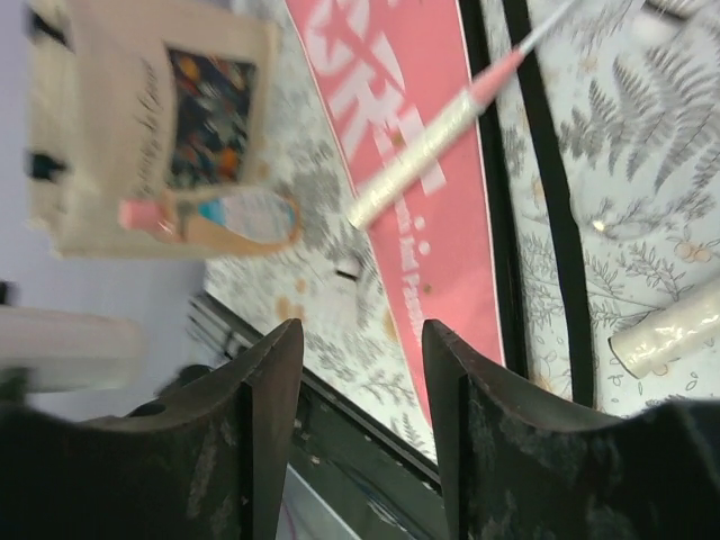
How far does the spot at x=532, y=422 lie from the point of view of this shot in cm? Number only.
6.5

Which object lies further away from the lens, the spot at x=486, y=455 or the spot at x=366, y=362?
spot at x=366, y=362

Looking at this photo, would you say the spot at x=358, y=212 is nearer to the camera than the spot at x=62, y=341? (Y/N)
N

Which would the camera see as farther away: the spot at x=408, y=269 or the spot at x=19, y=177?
spot at x=19, y=177

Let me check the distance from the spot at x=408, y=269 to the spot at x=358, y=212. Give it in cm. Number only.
7.5

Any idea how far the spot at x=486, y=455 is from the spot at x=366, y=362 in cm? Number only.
42.1

